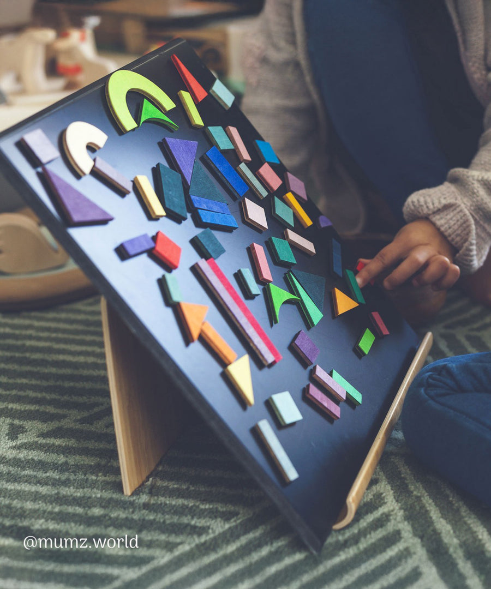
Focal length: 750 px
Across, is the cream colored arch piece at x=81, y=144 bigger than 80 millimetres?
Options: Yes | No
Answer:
No
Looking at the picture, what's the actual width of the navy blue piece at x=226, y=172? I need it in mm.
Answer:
18 millimetres
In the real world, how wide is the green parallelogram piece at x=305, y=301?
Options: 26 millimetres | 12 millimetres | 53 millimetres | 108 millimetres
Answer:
12 millimetres
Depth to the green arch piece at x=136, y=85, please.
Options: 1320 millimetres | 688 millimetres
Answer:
688 millimetres
